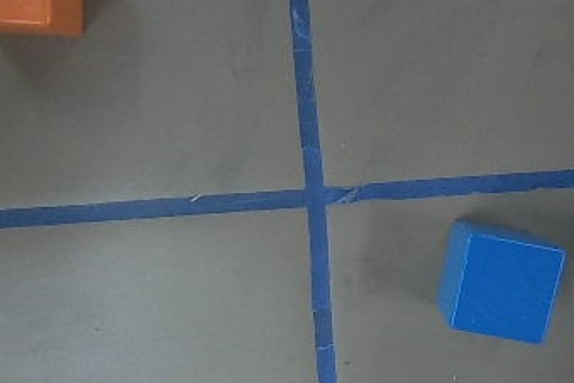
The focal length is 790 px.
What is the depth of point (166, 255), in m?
0.426
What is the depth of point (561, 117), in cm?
42.0
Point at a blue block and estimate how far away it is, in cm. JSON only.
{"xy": [503, 273], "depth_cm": 38.4}
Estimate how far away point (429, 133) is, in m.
0.419
